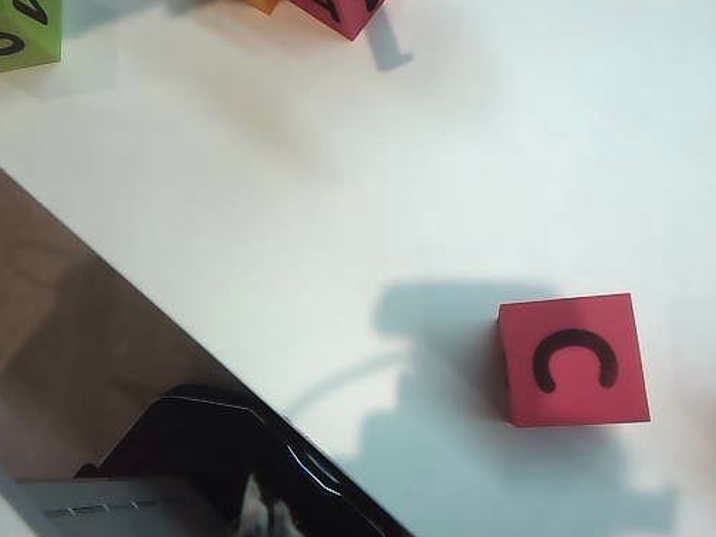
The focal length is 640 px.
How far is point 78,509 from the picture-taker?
0.63m

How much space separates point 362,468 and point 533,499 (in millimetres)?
81

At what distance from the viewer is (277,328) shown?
1.116ft

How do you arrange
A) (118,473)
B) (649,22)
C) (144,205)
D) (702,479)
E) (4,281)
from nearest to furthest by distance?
(702,479) < (649,22) < (144,205) < (118,473) < (4,281)

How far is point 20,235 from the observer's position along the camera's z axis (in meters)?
1.23

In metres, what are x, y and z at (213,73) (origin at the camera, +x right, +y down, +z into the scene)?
(-0.084, -0.114, 0.377)

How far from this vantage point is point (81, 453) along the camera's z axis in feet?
3.71

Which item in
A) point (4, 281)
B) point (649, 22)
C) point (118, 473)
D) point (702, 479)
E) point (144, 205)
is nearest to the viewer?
point (702, 479)

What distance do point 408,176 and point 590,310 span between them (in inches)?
4.79

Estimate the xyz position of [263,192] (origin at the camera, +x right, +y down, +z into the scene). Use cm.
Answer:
(-5.2, -4.2, 35.7)

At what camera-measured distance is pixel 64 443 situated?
113.8 centimetres

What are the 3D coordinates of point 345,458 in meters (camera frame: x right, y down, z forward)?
(-0.006, 0.095, 0.321)

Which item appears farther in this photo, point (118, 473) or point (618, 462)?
point (118, 473)

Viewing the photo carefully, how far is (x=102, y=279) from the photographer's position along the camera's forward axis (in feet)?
3.87

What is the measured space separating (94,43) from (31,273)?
3.090ft

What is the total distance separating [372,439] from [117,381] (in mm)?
938

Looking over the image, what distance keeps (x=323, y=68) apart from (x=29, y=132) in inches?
7.36

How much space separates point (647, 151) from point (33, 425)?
115.8 cm

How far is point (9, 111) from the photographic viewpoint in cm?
39.8

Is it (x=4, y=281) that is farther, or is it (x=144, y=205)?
(x=4, y=281)

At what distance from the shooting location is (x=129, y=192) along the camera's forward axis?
0.37m

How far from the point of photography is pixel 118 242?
0.37 m

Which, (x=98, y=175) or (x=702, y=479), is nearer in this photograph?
(x=702, y=479)
